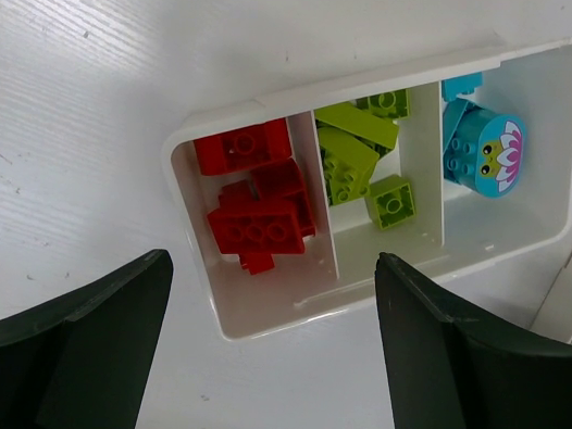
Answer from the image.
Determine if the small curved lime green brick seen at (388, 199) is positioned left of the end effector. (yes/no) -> No.
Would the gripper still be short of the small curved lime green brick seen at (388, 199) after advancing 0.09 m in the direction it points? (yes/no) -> Yes.
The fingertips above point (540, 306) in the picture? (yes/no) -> Yes.
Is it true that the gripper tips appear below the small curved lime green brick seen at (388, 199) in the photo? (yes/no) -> Yes.
